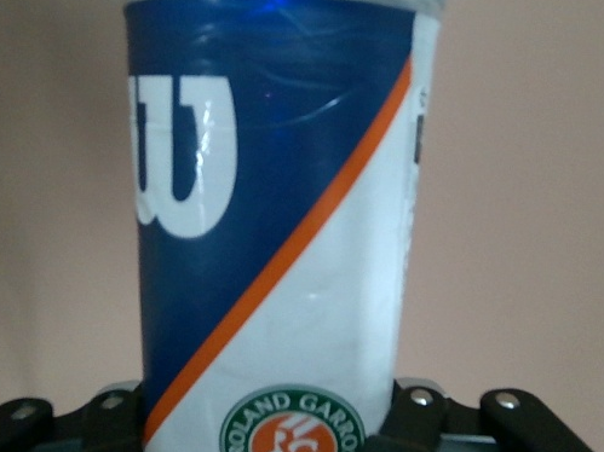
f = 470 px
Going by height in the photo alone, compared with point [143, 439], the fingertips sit higher.
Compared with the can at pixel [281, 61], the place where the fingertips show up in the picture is lower.
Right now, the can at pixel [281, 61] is 11.2 centimeters from the gripper tips.
